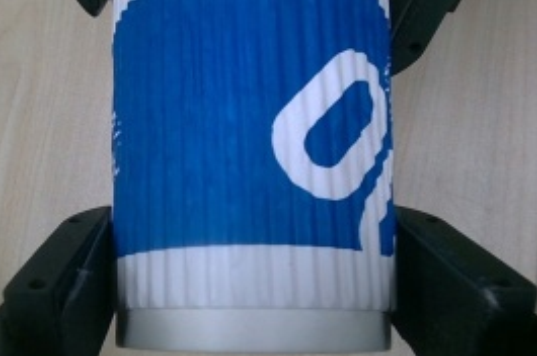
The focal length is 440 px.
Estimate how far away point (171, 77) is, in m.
0.072
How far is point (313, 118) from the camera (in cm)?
6.8
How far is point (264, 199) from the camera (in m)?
0.066
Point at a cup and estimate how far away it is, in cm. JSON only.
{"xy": [254, 148], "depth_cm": 6.7}
